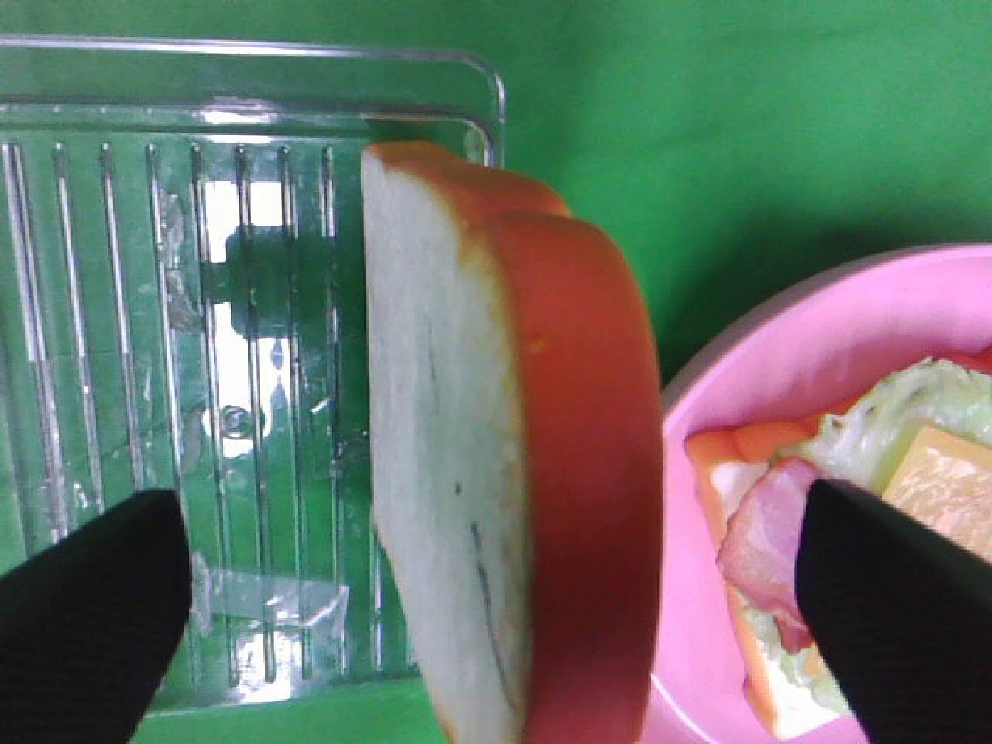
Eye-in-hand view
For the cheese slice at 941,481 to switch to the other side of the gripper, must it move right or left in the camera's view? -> Left
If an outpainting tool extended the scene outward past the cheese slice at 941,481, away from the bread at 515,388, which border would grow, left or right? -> Right
